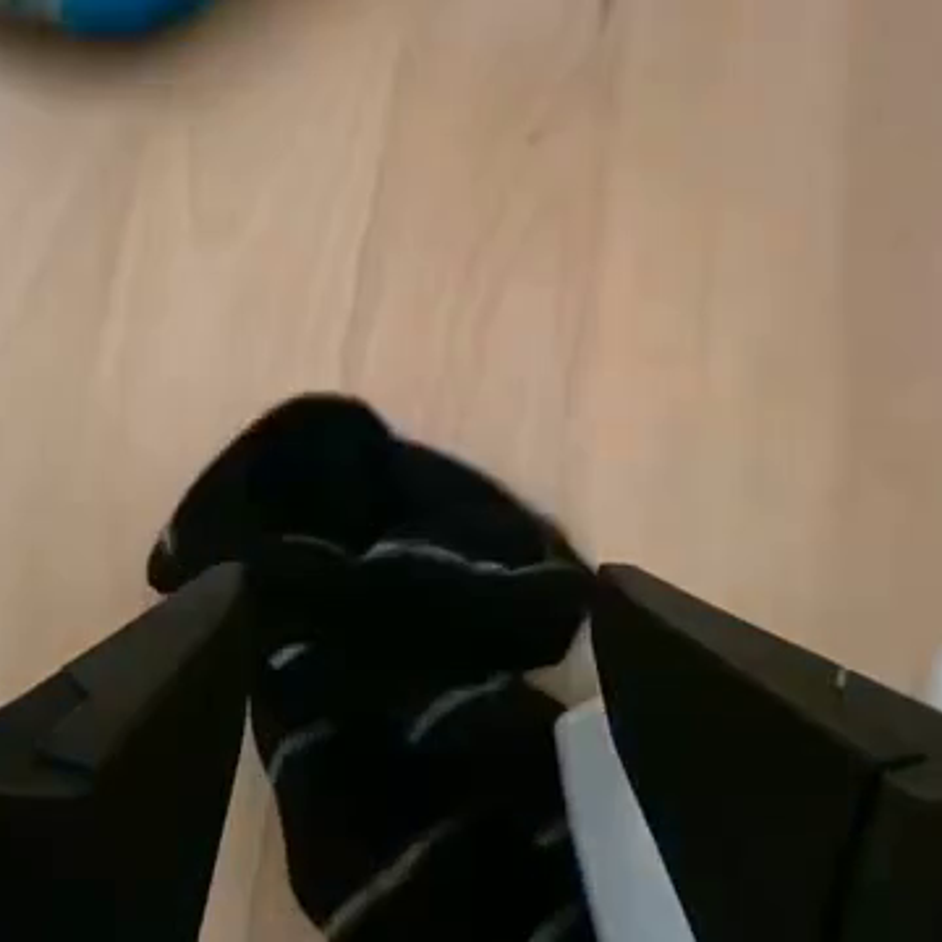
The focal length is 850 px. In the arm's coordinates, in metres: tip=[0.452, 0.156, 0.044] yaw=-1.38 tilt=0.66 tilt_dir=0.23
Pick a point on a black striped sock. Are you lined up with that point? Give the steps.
Black striped sock: at (385, 629)
Going straight down, the gripper lands at: (420, 644)
Gap right in the image ~ -0.006 m
Gap up in the image ~ 0.002 m
Image right, in the arm's axes = (cos(yaw), sin(yaw)) = (cos(-1.38), sin(-1.38)) = (0.190, -0.982)
Image up, in the arm's axes = (-sin(yaw), cos(yaw)) = (0.982, 0.190)
Move = gap right * image right + gap up * image up = -0.006 * (0.190, -0.982) + 0.002 * (0.982, 0.190) = (0.001, 0.006) m
New position = tip + move = (0.452, 0.156) + (0.001, 0.006) = (0.453, 0.162) m
Length of the move = sqrt(0.001**2 + 0.006**2) = 0.006 m
Lined up (within 0.02 m)? 0.006 < 0.02, so yes
